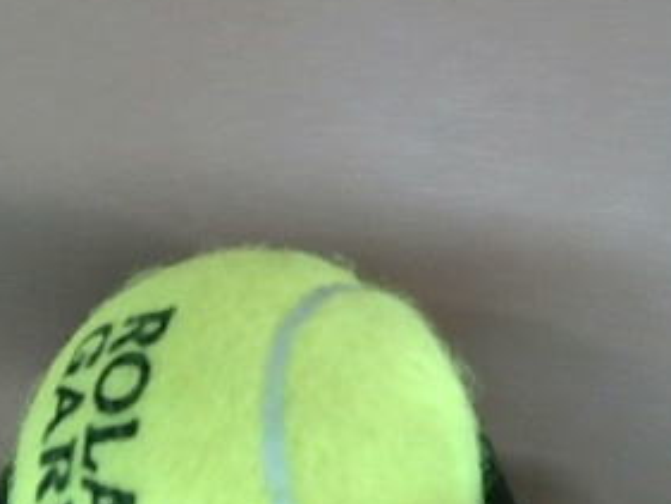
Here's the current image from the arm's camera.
1. Which is more close to camera, point (297, 256) or point (502, 323)?
point (297, 256)
2. In this picture, how far from the camera is point (471, 75), in metres? Round it.
0.17
3. How far does the camera sit from point (120, 177), in metres? Round it.
0.18
4. Quick one: depth of point (423, 177), in metres? Round it.
0.17
